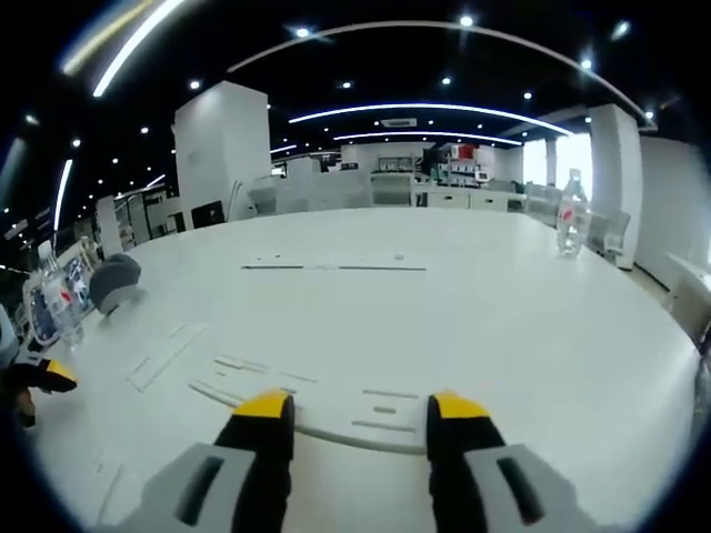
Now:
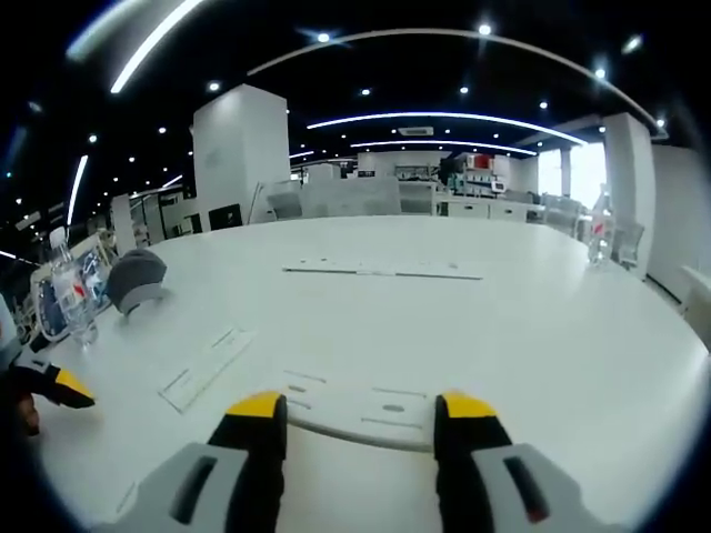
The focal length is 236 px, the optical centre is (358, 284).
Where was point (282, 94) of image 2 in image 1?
[263, 90]
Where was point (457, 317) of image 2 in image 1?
[387, 308]
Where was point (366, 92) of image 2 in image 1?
[347, 85]
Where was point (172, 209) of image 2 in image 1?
[157, 208]
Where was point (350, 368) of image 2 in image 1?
[271, 355]
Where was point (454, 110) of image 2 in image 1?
[437, 101]
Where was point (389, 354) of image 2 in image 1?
[308, 343]
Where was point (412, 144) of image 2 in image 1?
[396, 136]
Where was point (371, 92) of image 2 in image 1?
[352, 85]
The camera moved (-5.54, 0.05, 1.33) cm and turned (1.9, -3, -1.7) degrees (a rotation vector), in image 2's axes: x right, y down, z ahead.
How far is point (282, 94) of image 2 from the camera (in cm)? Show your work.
In image 1: (263, 90)
Lens distortion: too large to triangulate
Depth ≈ 259.1 cm
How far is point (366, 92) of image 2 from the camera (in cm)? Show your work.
In image 1: (347, 85)
Lens distortion: too large to triangulate
Depth ≈ 290.6 cm
